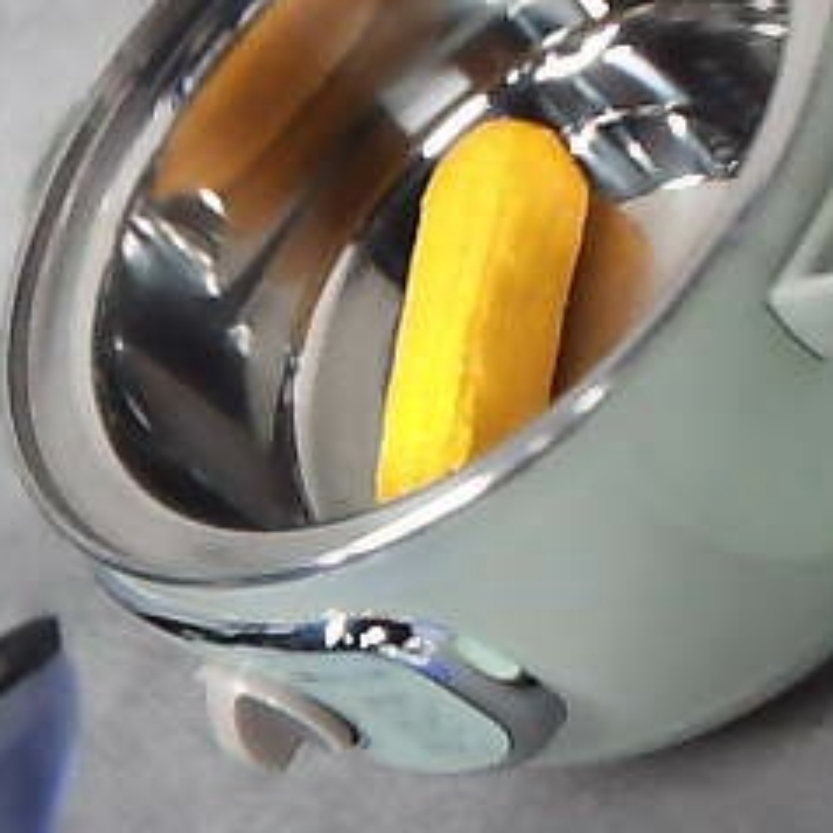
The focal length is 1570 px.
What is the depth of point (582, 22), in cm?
44.9
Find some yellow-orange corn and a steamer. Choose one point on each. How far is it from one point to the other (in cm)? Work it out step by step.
Yellow-orange corn: at (481, 309), depth ~ 39.1 cm
Steamer: at (614, 467), depth ~ 29.7 cm
Gap in the image plane ~ 4.4 cm
Depth gap = 39.1 - 29.7 = 9.4 cm
Straight-line distance = sqrt(gap in the image plane**2 + depth gap**2) = sqrt(4.4**2 + 9.4**2) = 10.4 cm
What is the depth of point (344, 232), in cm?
45.4
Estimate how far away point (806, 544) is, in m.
0.33
